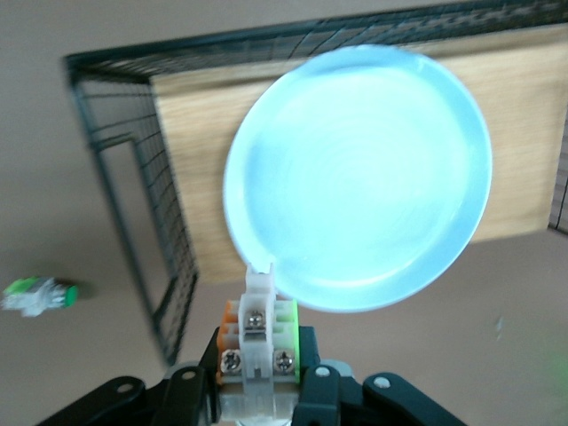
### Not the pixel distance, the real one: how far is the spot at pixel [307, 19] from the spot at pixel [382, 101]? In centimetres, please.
18.4

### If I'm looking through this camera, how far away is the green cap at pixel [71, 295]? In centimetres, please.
41.7

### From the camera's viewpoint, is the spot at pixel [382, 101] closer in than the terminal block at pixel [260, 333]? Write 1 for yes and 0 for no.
0

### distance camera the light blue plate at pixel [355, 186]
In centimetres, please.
25.1

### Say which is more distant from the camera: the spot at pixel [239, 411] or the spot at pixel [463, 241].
spot at pixel [463, 241]

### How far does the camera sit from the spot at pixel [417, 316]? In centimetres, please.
49.8

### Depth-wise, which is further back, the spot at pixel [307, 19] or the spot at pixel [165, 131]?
spot at pixel [307, 19]

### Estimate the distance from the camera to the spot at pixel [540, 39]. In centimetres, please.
22.8

